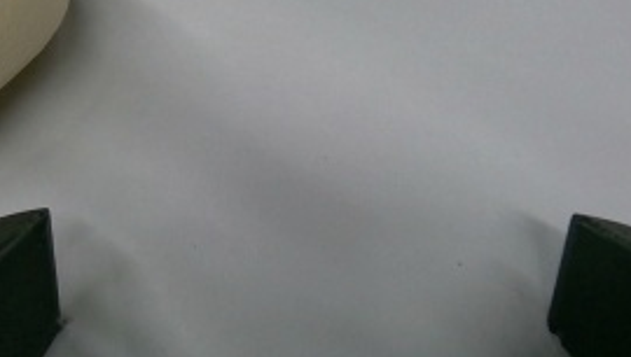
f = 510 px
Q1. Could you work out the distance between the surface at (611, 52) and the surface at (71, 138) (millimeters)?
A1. about 139 millimeters

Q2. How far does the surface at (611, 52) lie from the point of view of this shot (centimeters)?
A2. about 14.2 centimeters

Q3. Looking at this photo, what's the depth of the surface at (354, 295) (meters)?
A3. about 0.107 meters

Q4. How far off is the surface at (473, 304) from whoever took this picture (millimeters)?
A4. about 108 millimeters

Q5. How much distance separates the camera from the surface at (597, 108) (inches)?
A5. about 5.2 inches

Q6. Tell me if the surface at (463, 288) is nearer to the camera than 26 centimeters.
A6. yes

